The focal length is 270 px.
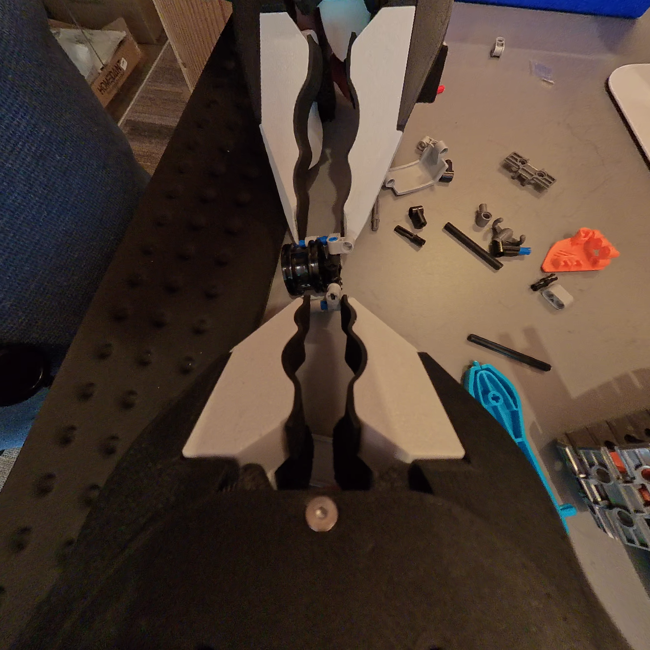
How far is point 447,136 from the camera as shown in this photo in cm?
22.2

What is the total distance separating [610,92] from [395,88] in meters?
0.261

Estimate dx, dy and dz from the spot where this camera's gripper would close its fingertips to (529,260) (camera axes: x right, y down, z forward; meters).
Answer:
(0.139, -0.029, 0.033)

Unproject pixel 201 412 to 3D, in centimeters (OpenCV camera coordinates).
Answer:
(-3.3, 2.3, 7.2)

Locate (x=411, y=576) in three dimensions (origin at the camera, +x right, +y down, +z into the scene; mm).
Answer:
(13, 39, 42)

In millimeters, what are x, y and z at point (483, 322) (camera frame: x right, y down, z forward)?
(100, -1, 171)

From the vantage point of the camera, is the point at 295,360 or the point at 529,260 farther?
the point at 529,260

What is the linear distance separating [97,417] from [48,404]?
2.8 centimetres

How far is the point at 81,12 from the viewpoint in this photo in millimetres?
1760

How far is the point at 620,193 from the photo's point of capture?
0.661 ft

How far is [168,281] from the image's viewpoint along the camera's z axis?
15.9 cm

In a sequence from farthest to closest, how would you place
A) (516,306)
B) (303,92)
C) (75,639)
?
(516,306) → (303,92) → (75,639)

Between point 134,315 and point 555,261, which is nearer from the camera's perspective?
point 134,315

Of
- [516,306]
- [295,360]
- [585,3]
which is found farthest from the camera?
[585,3]

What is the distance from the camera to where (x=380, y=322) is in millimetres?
110

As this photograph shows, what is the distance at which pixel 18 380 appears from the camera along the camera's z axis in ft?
0.455

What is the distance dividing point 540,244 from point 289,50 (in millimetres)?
191

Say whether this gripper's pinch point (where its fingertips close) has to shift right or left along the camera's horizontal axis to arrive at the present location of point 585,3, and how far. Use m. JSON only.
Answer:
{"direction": "right", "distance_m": 0.250}

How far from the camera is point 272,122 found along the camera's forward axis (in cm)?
14.0

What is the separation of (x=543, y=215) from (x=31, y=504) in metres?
0.339

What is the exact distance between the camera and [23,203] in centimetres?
12.9

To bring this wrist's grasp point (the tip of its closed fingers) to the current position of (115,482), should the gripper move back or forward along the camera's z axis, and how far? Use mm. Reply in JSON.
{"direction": "back", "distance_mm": 94}

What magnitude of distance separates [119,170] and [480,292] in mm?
245

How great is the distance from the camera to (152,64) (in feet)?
6.007

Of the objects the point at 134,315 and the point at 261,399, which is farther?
the point at 134,315

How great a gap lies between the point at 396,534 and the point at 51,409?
0.175 m

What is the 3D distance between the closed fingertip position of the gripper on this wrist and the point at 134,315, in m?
0.107
